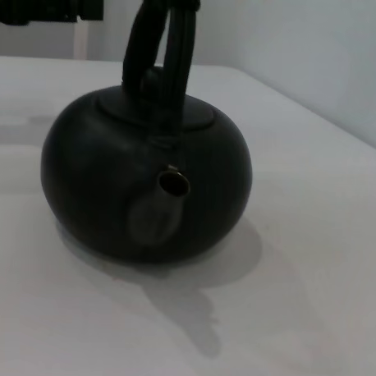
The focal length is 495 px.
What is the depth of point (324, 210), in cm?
40.4
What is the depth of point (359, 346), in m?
0.271
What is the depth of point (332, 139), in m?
0.549
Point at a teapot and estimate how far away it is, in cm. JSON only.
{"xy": [100, 181], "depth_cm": 27.0}
